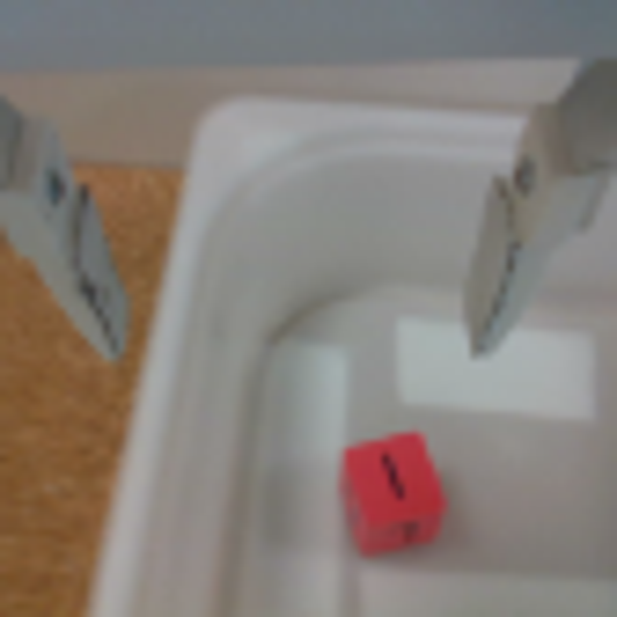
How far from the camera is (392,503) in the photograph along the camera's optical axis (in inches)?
11.52

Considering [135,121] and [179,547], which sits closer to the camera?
[179,547]

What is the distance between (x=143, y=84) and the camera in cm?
38.1

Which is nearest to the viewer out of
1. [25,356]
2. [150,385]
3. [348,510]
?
[150,385]

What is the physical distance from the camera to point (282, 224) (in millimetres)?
330

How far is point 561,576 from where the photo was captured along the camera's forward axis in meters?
0.318

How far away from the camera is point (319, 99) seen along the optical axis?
1.253 ft

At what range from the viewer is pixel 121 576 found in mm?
225

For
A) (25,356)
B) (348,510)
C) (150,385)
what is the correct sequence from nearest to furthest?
(150,385), (348,510), (25,356)

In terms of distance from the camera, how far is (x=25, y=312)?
0.371 m

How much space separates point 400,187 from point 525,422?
122 millimetres

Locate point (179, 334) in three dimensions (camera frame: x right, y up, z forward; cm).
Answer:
(-4.7, -0.9, 26.6)

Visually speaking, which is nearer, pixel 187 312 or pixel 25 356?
pixel 187 312

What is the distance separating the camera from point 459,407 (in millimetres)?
355

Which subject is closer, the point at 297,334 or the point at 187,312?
the point at 187,312

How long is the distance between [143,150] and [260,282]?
126mm

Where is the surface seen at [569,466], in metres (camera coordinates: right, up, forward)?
(0.111, -0.069, 0.342)

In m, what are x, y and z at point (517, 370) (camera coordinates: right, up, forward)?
(0.095, -0.029, 0.367)

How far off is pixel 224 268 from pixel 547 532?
6.87 inches

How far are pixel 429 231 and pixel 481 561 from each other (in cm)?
14.3

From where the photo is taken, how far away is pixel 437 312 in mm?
381

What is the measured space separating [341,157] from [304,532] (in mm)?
158
